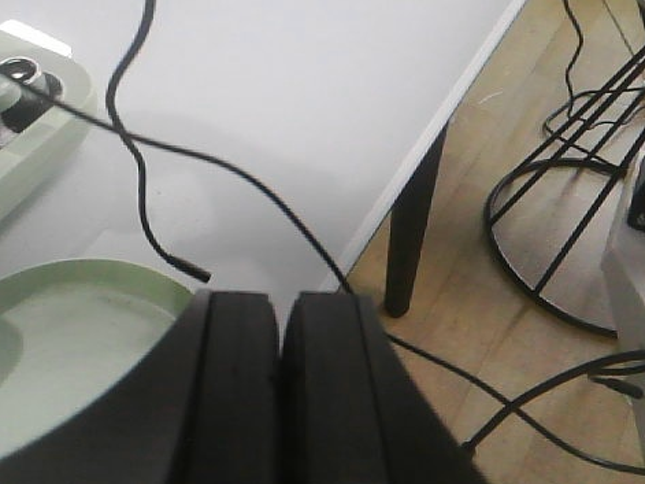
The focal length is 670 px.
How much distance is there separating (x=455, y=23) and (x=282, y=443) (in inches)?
24.13

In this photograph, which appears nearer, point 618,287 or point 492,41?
point 618,287

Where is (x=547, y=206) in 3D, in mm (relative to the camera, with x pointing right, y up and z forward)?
(526, 86, 1616)

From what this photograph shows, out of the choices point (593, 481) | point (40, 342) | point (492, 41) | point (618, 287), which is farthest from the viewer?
point (593, 481)

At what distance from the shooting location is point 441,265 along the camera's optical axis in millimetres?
1486

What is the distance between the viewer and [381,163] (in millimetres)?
512

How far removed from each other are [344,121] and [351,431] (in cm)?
47.4

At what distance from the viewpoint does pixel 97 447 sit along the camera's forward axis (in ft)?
0.23

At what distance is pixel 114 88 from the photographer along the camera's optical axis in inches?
21.15

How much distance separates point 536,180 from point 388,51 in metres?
1.02

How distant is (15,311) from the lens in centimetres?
40.0

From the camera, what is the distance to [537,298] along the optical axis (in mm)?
1429

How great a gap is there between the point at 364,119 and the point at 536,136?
1340mm

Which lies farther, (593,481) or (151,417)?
(593,481)

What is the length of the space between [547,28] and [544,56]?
0.15 metres

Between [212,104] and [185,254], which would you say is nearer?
[185,254]

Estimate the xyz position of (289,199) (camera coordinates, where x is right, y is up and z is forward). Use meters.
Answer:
(-0.024, 0.031, 0.483)

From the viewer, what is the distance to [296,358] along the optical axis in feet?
0.31

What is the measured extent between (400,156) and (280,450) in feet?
1.48

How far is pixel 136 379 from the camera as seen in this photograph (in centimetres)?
8.4

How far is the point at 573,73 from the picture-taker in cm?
193.6

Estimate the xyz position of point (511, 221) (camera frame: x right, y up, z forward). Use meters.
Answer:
(0.435, 0.049, 1.582)

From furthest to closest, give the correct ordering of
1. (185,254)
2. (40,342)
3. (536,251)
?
(536,251)
(185,254)
(40,342)
